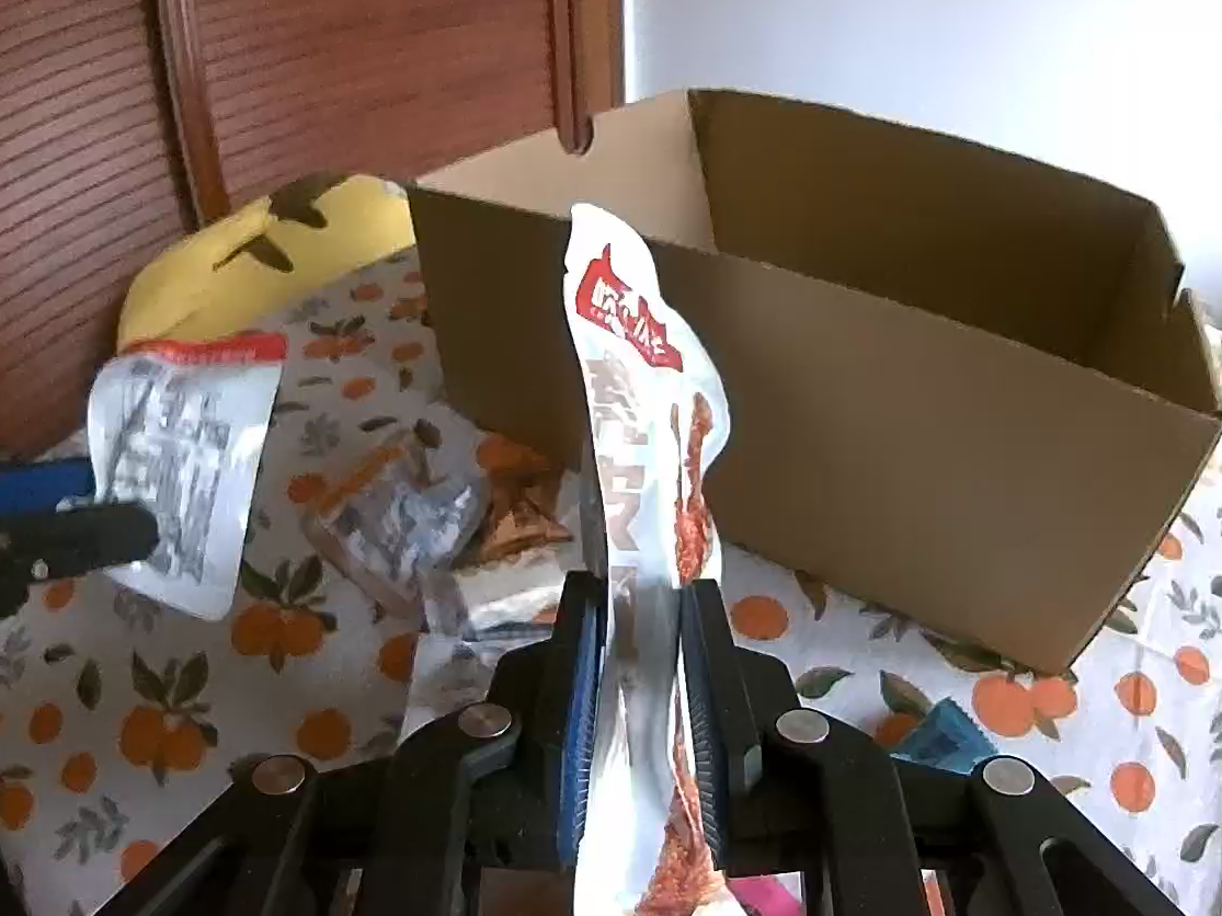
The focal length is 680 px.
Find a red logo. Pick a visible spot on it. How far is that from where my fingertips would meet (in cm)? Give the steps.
Where the fingertips would meet: at (644, 603), depth ≈ 12.9 cm
Red logo: at (603, 296), depth ≈ 12.7 cm
Forward = object depth − fingertip depth = 12.7 − 12.9 = -0.2 cm
Right of the fingertips ≈ -0.8 cm
Down from the fingertips ≈ -5.9 cm
Distance = √(forward² + right² + down²) = √((-0.2)² + (-0.8)² + (-5.9)²) = 6.0 cm
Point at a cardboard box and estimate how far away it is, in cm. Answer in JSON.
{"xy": [957, 341], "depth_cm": 15.8}
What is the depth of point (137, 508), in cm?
14.2
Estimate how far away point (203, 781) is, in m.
0.168
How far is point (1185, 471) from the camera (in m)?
0.134
